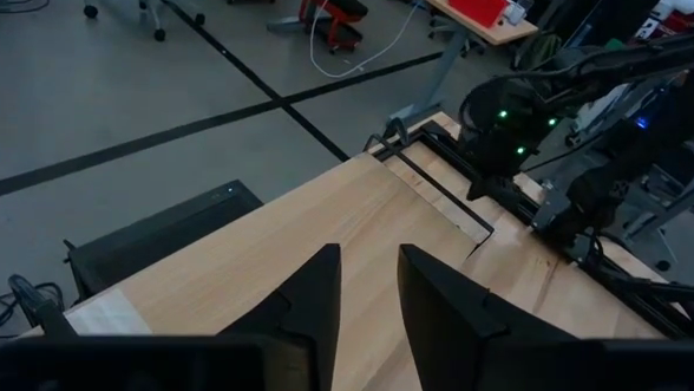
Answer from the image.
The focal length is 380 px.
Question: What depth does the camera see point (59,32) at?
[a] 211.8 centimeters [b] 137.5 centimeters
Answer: [a] 211.8 centimeters

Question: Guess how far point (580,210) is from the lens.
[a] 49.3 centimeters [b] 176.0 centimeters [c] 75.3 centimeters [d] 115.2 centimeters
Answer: [c] 75.3 centimeters

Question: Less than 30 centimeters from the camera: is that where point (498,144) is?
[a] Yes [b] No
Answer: [b] No

